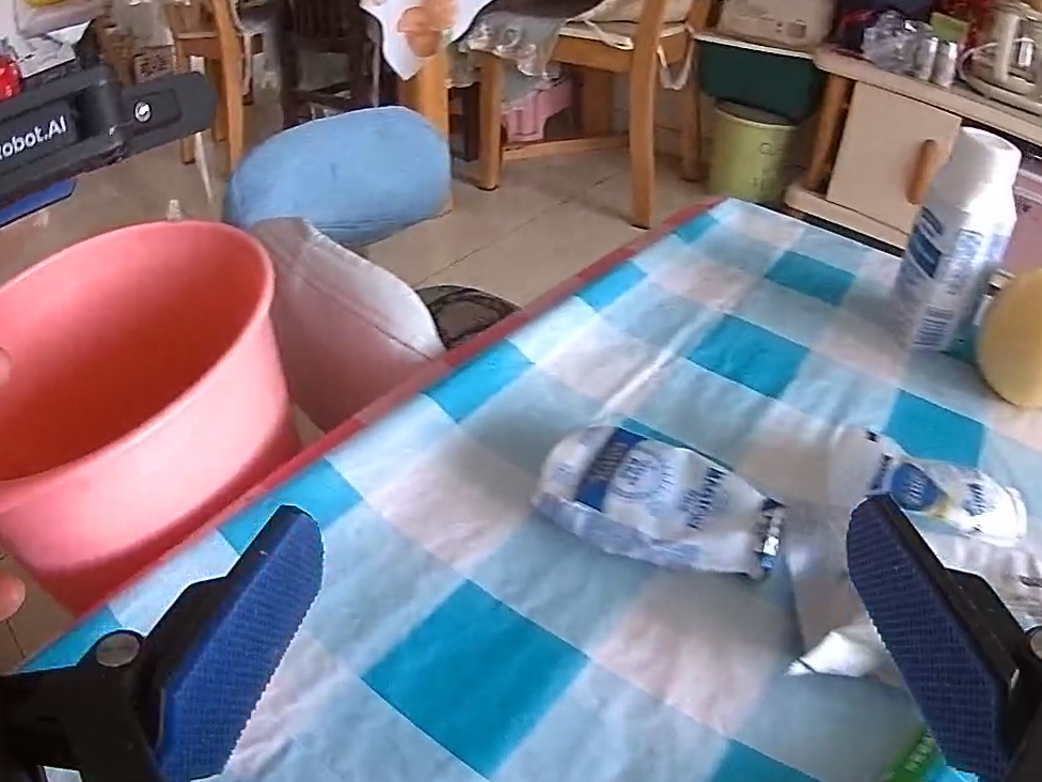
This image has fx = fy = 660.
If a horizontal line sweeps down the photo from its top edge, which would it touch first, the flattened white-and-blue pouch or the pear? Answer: The pear.
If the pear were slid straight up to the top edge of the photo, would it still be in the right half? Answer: Yes.
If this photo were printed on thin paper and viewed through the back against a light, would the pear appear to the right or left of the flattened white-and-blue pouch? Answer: Left.
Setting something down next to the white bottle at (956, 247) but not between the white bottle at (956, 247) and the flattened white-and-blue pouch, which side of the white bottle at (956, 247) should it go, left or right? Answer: Right.
